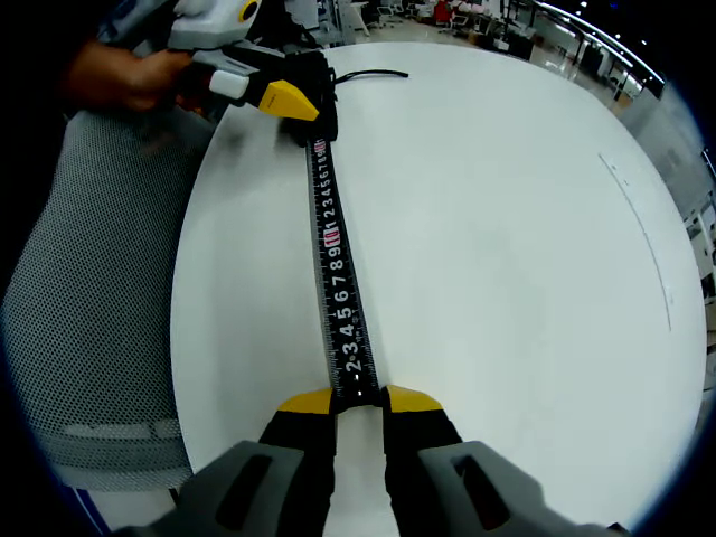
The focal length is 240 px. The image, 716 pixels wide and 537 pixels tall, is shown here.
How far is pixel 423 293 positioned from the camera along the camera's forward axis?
0.482ft

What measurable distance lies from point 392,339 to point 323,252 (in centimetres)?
6.7

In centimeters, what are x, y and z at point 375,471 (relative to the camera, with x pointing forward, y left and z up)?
(10.9, -0.9, -12.2)

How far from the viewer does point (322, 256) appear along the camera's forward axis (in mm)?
142

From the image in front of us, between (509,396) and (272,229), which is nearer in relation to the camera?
(509,396)

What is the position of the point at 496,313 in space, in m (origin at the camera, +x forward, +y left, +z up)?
(0.138, -0.089, -0.026)

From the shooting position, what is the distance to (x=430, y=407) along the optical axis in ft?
0.272

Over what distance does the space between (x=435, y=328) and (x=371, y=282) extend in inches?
1.97

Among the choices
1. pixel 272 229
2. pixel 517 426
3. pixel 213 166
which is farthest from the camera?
pixel 213 166

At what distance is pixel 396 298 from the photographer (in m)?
0.147

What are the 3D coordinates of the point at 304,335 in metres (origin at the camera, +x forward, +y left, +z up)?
(0.143, 0.036, -0.038)

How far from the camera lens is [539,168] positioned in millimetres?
180

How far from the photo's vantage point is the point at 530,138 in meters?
0.199

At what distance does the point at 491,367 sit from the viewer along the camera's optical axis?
12.6cm

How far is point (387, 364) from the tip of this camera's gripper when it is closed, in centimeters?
1.7

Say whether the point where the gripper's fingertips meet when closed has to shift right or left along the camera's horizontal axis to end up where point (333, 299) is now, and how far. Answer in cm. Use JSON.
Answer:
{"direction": "left", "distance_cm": 2.0}

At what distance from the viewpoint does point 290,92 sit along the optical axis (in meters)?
0.132

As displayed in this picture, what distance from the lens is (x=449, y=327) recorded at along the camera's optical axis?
13.8 cm

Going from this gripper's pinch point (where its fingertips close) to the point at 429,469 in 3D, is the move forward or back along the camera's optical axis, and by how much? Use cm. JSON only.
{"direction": "back", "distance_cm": 7.8}

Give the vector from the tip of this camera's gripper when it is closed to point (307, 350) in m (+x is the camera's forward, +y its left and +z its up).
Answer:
(0.014, 0.038, 0.015)

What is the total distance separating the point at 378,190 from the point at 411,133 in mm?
86

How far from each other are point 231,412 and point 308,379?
0.219 feet

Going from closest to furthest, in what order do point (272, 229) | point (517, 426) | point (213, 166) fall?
point (517, 426) → point (272, 229) → point (213, 166)

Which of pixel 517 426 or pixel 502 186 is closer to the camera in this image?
pixel 517 426

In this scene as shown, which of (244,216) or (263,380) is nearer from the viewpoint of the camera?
(263,380)

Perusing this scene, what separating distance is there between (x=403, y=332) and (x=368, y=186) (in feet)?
0.377

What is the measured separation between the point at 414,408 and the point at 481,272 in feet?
0.346
